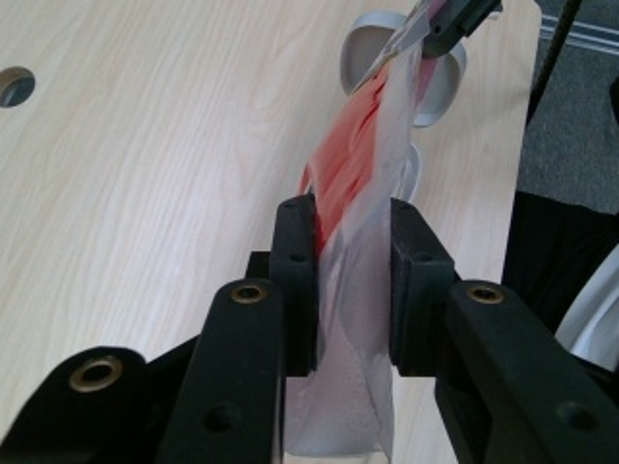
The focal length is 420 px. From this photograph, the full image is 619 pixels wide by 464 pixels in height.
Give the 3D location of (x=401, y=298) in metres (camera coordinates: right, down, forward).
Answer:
(0.019, 0.014, 0.087)

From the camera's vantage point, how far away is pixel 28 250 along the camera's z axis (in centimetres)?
38.4

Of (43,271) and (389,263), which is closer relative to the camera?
(389,263)

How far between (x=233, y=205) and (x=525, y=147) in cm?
94.3

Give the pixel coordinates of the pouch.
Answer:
(362,165)

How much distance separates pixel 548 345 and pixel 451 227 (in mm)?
329

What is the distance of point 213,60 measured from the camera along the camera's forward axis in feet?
1.433

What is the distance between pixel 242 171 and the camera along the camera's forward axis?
0.400 meters

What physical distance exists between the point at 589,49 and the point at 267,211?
1228 mm

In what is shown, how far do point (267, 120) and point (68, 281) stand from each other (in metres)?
0.235

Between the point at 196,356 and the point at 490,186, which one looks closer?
the point at 196,356

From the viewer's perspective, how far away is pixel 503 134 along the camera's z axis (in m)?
0.403

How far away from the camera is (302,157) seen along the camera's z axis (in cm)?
40.1

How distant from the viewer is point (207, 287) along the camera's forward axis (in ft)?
1.211

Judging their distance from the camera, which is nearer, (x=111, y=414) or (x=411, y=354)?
(x=111, y=414)

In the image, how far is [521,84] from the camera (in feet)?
1.373

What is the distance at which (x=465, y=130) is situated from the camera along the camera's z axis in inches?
15.95

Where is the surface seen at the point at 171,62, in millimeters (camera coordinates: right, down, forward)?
(-144, -176, 437)
